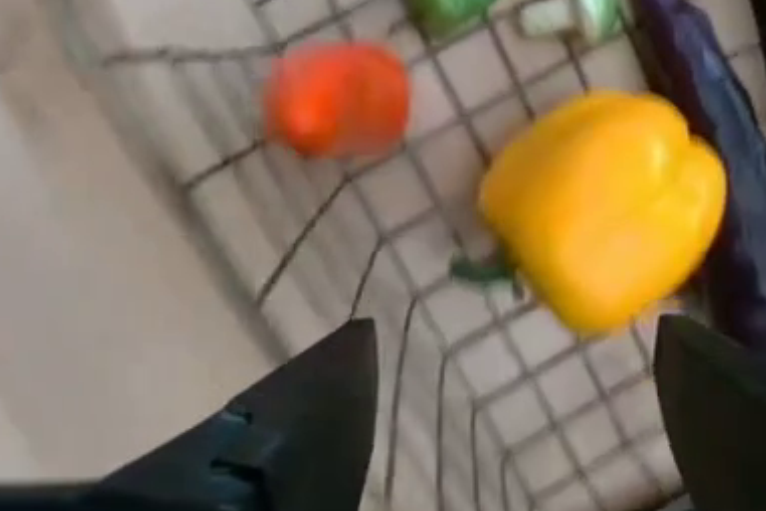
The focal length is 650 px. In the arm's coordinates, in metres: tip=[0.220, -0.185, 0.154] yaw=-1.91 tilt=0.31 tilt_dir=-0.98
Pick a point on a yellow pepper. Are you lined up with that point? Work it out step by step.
Yellow pepper: at (602, 190)
Where the gripper would land: (393, 247)
Offset right in the picture ≈ 0.057 m
Offset up in the picture ≈ 0.025 m
Picture right, in the arm's axes = (cos(yaw), sin(yaw)) = (cos(-1.91), sin(-1.91)) = (-0.333, -0.943)
Picture up, in the arm's axes = (-sin(yaw), cos(yaw)) = (0.943, -0.333)
Move = offset right * picture right + offset up * picture up = 0.057 * (-0.333, -0.943) + 0.025 * (0.943, -0.333) = (0.005, -0.062) m
New position = tip + move = (0.220, -0.185) + (0.005, -0.062) = (0.225, -0.247) m
Length of the move = sqrt(0.005^2 + (-0.062)^2) = 0.062 m
Lined up (within 0.02 m)? 0.062 >= 0.02, so no
